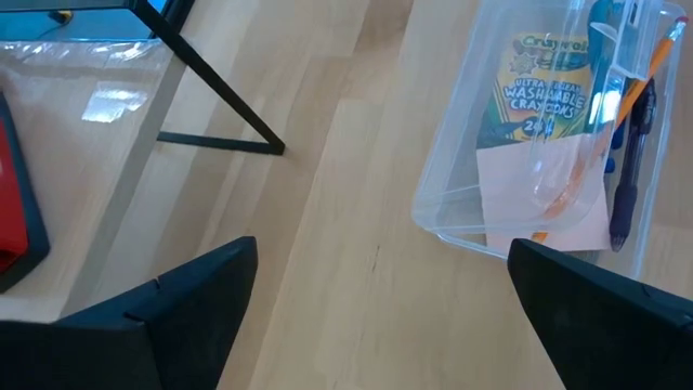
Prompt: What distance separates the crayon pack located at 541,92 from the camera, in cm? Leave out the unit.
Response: 26.4

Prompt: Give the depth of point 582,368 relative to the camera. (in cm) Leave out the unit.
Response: 7.8

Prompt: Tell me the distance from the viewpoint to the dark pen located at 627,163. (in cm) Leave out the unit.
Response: 24.2

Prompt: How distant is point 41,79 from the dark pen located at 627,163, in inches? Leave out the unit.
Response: 15.9

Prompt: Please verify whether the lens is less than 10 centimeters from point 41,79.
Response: no

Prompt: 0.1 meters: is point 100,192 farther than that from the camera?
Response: yes

